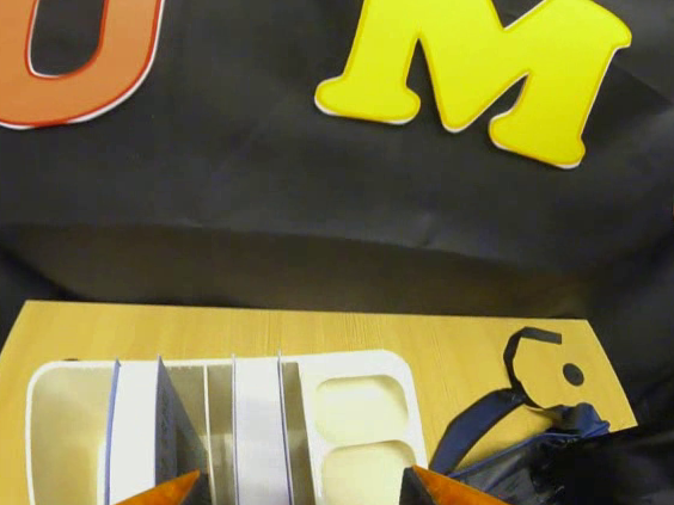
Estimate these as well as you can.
Prompt: between the spot at <565, 269> and the spot at <298, 395> which is further from camera
Response: spot at <565, 269>

Prompt: From this vantage point, how far off is the bookshelf at pixel <367, 447>, in mm?
Response: 267

Prompt: Now determine: the spot at <367, 196> or the spot at <157, 470>, which is farther from the camera?
Response: spot at <367, 196>

Prompt: how much deeper in the frame is the spot at <520, 390> than the spot at <471, 80>
Answer in mm.
Response: 154

Prompt: What depth does the camera see the spot at <298, 276> at, in mm?
Response: 521

Prompt: how far the bookshelf at pixel <367, 447> from the spot at <520, 390>
Answer in mm.
Response: 351

Prompt: how far is it the spot at <298, 395> to the spot at <367, 196>
Answer in mm.
Response: 264

